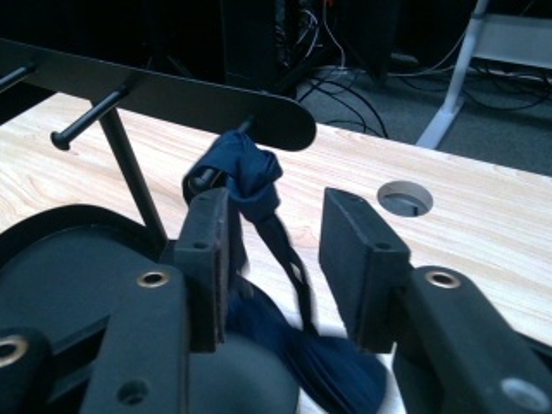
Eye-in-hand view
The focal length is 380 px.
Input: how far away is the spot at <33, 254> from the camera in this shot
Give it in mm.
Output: 333
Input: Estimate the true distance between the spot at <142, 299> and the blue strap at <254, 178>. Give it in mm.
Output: 66
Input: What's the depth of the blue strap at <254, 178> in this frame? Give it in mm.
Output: 122
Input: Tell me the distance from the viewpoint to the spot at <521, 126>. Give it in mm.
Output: 1500
